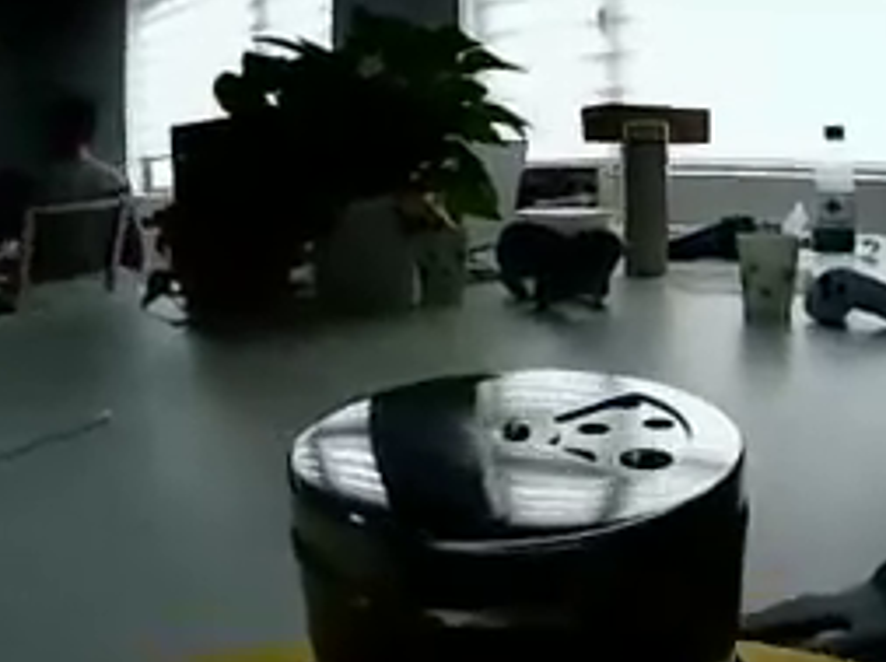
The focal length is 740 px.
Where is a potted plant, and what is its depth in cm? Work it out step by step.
Pixel: (383, 113)
Edges: (296, 198), (488, 97)
Size in pixels = sqrt((488 - 296)^2 + (198 - 97)^2) = 217 px
True size: about 26.4 cm
Distance = focal length * true size / size in pixels = 740 * 26.4 / 217 = 90.0 cm
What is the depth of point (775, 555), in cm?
28.2
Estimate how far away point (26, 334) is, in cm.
76.0
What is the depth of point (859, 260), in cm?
113.8
